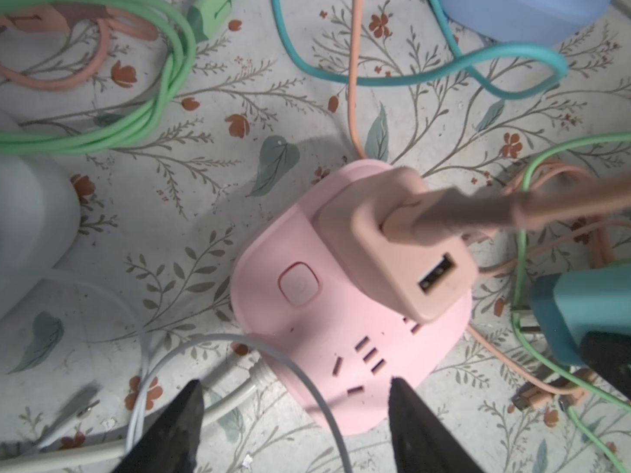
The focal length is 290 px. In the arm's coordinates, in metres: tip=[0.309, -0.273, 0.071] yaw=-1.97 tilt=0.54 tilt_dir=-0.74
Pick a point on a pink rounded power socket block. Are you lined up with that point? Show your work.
Pink rounded power socket block: pixel (301, 306)
Spot straight below the gripper: (280, 367)
Offset right in the picture: about 0.009 m
Offset up in the picture: about 0.021 m
Picture right, in the arm's axes = (cos(yaw), sin(yaw)) = (cos(-1.97), sin(-1.97)) = (-0.389, -0.921)
Picture up, in the arm's axes = (-sin(yaw), cos(yaw)) = (0.921, -0.389)
Move = offset right * picture right + offset up * picture up = 0.009 * (-0.389, -0.921) + 0.021 * (0.921, -0.389) = (0.016, -0.016) m
New position = tip + move = (0.309, -0.273) + (0.016, -0.016) = (0.325, -0.289) m
Distance to move = sqrt(0.016^2 + (-0.016)^2) = 0.023 m
Lined up (within 0.02 m)? 0.023 >= 0.02, so no
